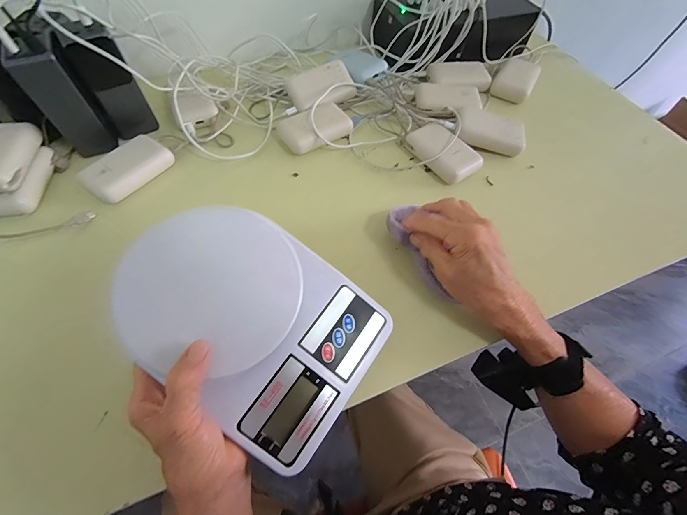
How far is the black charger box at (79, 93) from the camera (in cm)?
39.1
